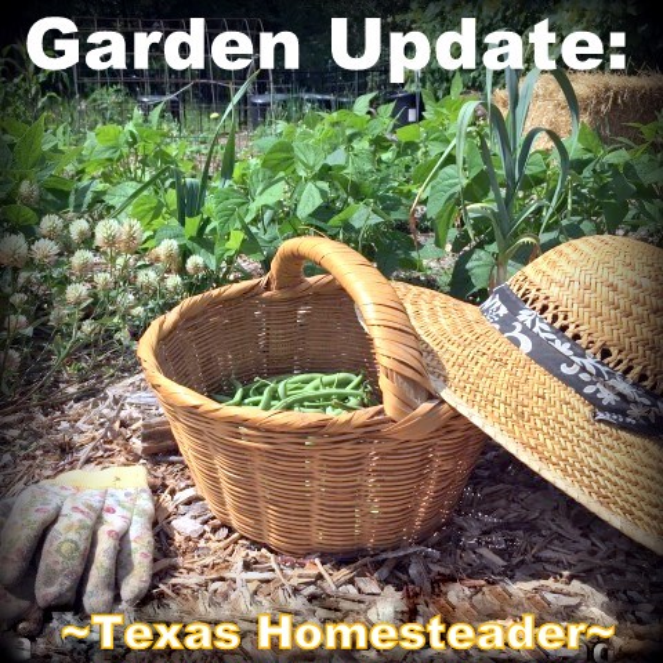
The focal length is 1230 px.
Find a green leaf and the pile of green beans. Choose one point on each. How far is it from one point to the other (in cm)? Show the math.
Green leaf: pixel (218, 133), depth ≈ 238.9 cm
Pile of green beans: pixel (303, 392), depth ≈ 156.7 cm
Gap across the image ≈ 50.0 cm
Depth gap = 238.9 - 156.7 = 82.2 cm
Total distance = sqrt(gap across the image^2 + depth gap^2) = sqrt(50.0^2 + 82.2^2) = 96.2 cm
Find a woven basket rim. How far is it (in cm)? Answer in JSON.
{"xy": [212, 405], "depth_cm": 131.9}
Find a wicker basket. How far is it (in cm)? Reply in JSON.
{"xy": [296, 448], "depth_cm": 131.5}
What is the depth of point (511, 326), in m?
1.417
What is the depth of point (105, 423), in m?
1.720
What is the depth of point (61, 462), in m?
1.638
